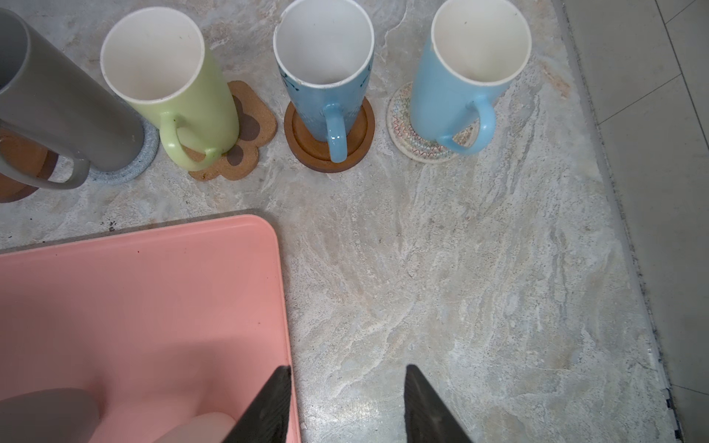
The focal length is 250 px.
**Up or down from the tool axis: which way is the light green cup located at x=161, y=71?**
Up

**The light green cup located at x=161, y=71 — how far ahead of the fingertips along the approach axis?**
21.9 cm

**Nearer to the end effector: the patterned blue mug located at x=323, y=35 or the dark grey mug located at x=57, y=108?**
The patterned blue mug

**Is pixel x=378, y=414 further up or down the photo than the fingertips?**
Down

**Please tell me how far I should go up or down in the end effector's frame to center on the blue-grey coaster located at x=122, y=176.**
1.8 cm up

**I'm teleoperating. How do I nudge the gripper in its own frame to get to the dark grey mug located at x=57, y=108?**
24.3 cm left, 8.6 cm up, 18.3 cm forward

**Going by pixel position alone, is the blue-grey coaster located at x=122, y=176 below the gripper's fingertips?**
No

